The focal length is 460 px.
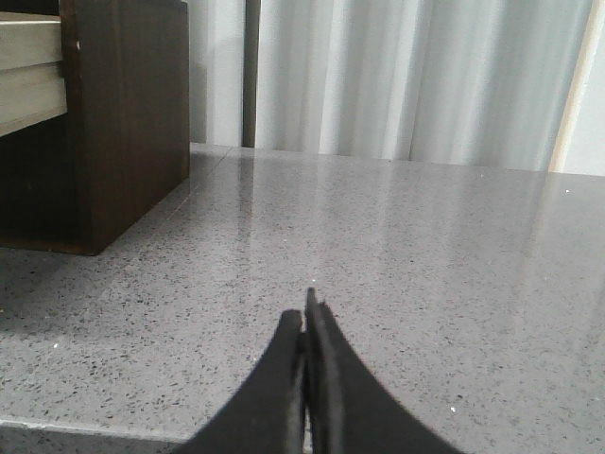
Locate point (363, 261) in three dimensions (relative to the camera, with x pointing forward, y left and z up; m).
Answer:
(0.408, -0.056, -0.040)

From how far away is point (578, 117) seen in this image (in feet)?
2.444

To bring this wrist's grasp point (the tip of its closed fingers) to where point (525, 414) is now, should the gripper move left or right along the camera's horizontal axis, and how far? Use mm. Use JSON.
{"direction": "right", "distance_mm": 116}

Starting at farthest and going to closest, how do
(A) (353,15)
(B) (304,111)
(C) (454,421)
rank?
(B) (304,111)
(A) (353,15)
(C) (454,421)

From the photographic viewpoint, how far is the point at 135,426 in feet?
0.726

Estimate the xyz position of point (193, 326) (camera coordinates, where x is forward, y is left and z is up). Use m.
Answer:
(0.298, 0.068, -0.071)

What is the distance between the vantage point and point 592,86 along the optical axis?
72.5cm

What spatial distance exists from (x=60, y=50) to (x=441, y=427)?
0.331m

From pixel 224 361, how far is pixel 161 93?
1.030 ft

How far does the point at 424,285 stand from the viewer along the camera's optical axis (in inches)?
14.82

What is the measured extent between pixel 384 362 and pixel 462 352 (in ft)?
0.179

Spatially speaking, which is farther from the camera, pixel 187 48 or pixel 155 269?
pixel 187 48

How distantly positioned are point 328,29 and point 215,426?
28.91 inches

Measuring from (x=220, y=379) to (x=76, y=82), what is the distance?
22.7cm

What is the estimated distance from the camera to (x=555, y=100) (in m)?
0.752

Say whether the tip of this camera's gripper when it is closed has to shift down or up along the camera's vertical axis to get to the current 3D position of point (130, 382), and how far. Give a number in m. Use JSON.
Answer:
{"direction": "down", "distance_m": 0.056}

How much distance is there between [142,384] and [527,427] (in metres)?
0.200

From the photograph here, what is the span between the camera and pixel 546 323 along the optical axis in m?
0.336

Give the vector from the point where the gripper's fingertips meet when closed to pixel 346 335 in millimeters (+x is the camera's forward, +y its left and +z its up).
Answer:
(185, -27, -45)

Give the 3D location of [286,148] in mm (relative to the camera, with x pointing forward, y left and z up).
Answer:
(802, 22, 116)

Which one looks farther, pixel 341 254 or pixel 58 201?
pixel 341 254

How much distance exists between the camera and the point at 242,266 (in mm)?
382

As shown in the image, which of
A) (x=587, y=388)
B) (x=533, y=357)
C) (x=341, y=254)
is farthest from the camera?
(x=341, y=254)

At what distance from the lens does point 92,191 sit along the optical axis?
1.183 feet

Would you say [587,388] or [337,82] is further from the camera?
[337,82]

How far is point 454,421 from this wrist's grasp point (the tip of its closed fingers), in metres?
0.161

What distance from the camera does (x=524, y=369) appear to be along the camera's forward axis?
284mm
